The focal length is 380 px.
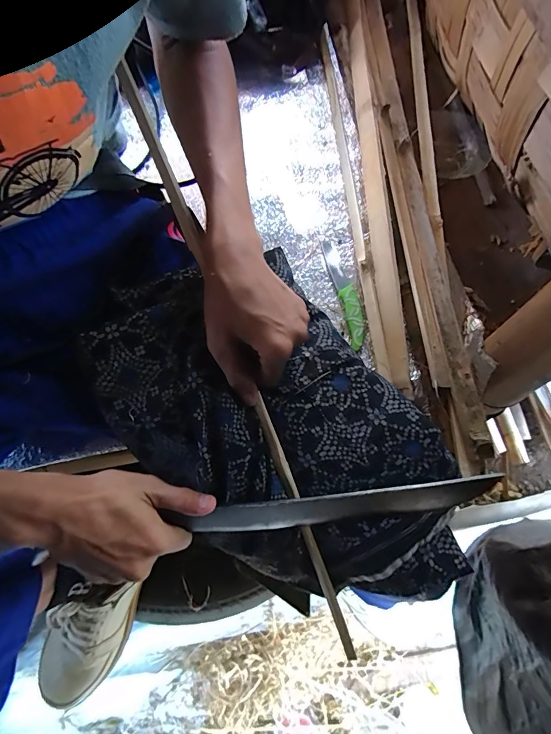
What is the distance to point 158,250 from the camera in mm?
370

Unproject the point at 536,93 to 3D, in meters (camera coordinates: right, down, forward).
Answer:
(0.292, -0.307, 0.424)

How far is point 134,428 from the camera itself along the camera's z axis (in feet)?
1.089

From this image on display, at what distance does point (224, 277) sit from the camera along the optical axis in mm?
289

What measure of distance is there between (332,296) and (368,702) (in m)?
0.871

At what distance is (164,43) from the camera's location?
336 millimetres

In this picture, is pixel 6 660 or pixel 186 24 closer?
pixel 186 24

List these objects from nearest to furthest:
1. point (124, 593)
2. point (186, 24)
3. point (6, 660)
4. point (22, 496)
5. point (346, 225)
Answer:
point (22, 496) < point (186, 24) < point (6, 660) < point (124, 593) < point (346, 225)

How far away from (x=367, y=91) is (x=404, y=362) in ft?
1.532

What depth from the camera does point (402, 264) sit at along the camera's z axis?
1.697 ft

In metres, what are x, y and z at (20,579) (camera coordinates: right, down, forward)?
(-0.256, 0.213, 0.380)

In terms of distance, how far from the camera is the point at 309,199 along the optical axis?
0.581m

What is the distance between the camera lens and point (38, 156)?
24.4 cm

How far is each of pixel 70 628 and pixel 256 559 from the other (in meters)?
0.298

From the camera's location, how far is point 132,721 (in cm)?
79.4

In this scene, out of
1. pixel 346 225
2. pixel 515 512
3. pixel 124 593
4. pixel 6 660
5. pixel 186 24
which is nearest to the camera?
pixel 186 24

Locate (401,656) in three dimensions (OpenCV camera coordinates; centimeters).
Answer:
(27.7, 63.9, 83.5)

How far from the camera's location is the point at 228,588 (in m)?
0.565

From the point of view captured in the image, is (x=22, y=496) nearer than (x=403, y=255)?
Yes

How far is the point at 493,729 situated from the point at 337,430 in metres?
0.489

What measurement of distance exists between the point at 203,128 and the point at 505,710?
2.380ft

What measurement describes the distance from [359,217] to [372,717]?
3.187ft

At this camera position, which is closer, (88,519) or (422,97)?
(88,519)
